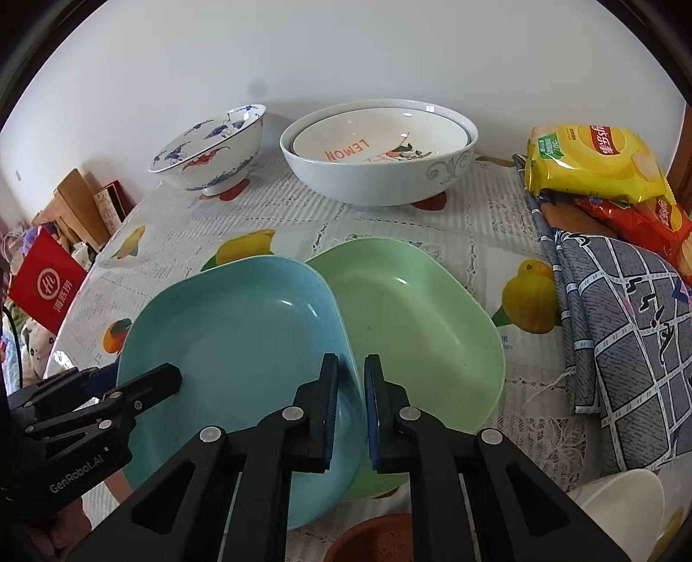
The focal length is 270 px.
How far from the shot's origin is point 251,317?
0.153 metres

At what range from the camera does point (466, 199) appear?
0.796ft

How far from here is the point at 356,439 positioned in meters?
0.099

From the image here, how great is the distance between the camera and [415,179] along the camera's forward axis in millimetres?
182

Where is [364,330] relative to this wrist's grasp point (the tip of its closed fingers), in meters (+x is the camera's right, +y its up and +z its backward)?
(0.007, 0.013, -0.047)

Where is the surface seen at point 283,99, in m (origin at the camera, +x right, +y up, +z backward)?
(-0.102, 0.292, -0.311)

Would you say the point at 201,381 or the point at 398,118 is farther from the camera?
the point at 398,118

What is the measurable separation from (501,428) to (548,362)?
0.059m

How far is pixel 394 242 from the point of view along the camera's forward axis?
0.582 ft

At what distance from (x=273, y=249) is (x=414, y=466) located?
19.8cm

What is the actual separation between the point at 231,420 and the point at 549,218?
30.8 centimetres

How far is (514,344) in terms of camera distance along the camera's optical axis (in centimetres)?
15.5

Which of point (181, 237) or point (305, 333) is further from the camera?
point (181, 237)

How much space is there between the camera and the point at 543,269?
17.4 centimetres

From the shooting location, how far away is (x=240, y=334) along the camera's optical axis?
0.489ft

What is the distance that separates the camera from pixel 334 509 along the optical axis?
0.380ft

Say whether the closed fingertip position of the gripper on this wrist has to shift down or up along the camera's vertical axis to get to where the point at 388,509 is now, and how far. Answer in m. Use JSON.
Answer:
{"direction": "down", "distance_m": 0.084}

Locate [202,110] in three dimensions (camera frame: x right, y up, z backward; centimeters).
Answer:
(-26.3, 32.5, -33.0)

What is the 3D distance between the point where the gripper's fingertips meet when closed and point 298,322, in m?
0.041

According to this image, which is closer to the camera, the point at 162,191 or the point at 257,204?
the point at 257,204

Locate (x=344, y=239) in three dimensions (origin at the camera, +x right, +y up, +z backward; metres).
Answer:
(-0.006, 0.046, -0.221)

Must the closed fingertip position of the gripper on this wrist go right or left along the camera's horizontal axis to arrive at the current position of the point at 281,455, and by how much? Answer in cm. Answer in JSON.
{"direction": "left", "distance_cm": 2.0}

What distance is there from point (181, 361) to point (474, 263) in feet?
0.729

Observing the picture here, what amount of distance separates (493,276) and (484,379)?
0.287 feet

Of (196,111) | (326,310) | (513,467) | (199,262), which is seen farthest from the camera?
(196,111)

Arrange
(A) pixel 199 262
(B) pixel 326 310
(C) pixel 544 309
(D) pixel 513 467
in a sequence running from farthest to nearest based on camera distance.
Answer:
(A) pixel 199 262 → (C) pixel 544 309 → (B) pixel 326 310 → (D) pixel 513 467

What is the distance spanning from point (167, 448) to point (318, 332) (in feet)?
0.392
